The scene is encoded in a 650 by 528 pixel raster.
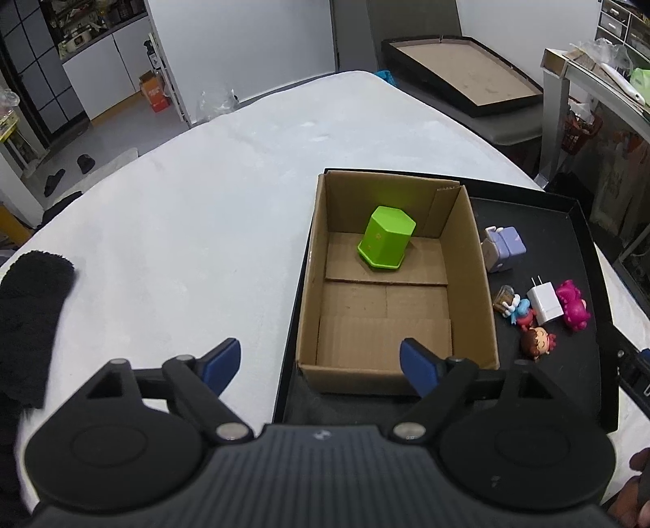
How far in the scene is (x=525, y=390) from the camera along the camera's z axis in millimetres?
78

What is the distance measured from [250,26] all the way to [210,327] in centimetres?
146.5

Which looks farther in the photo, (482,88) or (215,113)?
(215,113)

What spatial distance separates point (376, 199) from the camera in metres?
0.314

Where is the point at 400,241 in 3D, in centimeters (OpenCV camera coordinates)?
(8.1, -2.9, 29.6)

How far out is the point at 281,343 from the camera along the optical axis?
0.312 meters

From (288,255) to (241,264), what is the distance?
0.198 ft

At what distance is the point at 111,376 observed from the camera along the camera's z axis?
0.249 ft

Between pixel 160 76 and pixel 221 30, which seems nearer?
pixel 221 30

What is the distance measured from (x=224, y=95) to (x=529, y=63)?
129.9cm

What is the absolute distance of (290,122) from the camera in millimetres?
541

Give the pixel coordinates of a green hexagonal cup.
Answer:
[386, 243]

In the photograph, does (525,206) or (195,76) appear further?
(195,76)

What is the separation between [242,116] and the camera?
579 millimetres

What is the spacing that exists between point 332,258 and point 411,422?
28.5 cm

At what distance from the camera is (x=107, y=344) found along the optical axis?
32.8cm

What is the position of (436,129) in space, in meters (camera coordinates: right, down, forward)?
(0.215, -0.258, 0.484)

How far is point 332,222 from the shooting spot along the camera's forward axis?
0.350 metres
